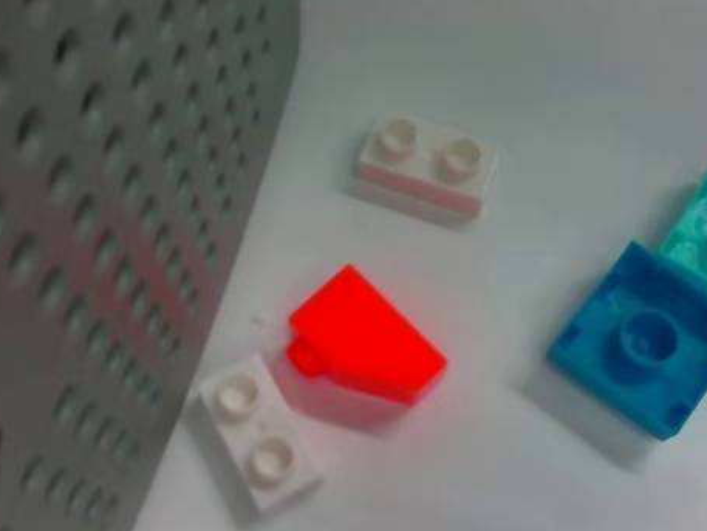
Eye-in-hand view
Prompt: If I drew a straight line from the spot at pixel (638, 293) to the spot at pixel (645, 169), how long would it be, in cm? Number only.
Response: 4

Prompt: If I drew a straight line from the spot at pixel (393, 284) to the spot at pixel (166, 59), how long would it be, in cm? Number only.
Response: 10

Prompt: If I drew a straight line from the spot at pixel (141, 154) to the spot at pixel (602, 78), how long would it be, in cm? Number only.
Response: 15

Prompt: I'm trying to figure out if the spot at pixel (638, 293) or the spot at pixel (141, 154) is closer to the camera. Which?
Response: spot at pixel (141, 154)

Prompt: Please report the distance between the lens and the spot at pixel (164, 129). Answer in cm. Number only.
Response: 14

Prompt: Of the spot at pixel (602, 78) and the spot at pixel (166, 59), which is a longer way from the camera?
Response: spot at pixel (602, 78)

